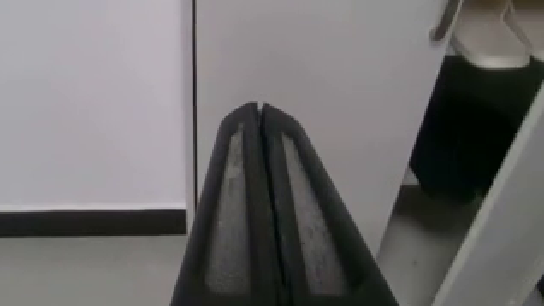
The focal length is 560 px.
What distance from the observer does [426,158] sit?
0.830m

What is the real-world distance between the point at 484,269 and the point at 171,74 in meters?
0.517

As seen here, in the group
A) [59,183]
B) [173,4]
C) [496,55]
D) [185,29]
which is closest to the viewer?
[185,29]

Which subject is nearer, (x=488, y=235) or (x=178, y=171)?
(x=488, y=235)

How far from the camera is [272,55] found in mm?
537

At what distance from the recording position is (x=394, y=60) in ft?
1.871

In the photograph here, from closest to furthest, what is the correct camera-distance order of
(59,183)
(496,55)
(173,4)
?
(496,55) → (173,4) → (59,183)

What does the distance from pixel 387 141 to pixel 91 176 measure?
59.6cm

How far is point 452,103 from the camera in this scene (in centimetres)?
90.4

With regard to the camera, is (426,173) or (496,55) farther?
(426,173)

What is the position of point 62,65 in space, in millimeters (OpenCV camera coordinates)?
(-328, -136, 846)

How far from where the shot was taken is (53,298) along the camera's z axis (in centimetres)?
100.9

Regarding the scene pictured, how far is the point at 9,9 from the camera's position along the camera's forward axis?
0.773 meters

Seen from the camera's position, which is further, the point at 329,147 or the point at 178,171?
the point at 178,171

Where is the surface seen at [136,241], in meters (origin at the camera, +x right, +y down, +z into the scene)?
(-0.276, 0.179, 1.111)

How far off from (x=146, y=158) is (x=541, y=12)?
0.651m

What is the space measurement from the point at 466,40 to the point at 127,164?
0.618m

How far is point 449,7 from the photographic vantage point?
1.733ft

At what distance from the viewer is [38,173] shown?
0.998 m

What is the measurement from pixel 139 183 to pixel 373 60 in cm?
61.4

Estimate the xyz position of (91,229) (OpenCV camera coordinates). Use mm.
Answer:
(-363, 155, 1096)

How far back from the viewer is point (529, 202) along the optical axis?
683mm

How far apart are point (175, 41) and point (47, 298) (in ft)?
1.790
